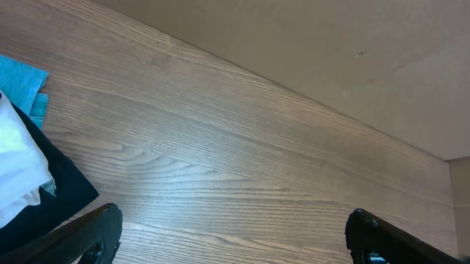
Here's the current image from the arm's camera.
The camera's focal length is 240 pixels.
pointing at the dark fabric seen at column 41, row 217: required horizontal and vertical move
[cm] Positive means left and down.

27.3, 18.1

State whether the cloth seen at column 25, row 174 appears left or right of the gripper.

left

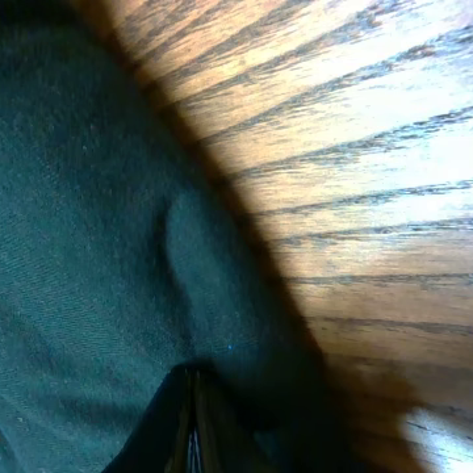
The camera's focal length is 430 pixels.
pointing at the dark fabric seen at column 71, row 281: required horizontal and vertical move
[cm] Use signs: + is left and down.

3.1, -1.4

